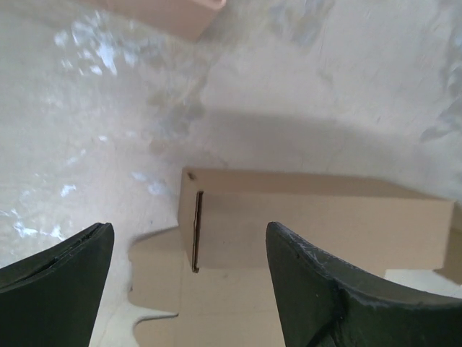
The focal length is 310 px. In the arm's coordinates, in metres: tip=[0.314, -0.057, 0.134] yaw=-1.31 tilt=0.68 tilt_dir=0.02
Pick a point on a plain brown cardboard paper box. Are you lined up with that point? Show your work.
Plain brown cardboard paper box: at (388, 227)
Spot straight below the gripper: (166, 181)
Error right in the image ~ 0.135 m
Error up in the image ~ -0.015 m
Image right, in the arm's axes = (cos(yaw), sin(yaw)) = (cos(-1.31), sin(-1.31)) = (0.258, -0.966)
Image up, in the arm's axes = (-sin(yaw), cos(yaw)) = (0.966, 0.258)
Move = error right * image right + error up * image up = 0.135 * (0.258, -0.966) + (-0.015) * (0.966, 0.258) = (0.020, -0.134) m
Goal = tip + move = (0.314, -0.057) + (0.020, -0.134) = (0.334, -0.191) m
Length of the move = sqrt(0.020**2 + (-0.134)**2) = 0.135 m
Lined up (within 0.02 m)? 0.135 >= 0.02, so no
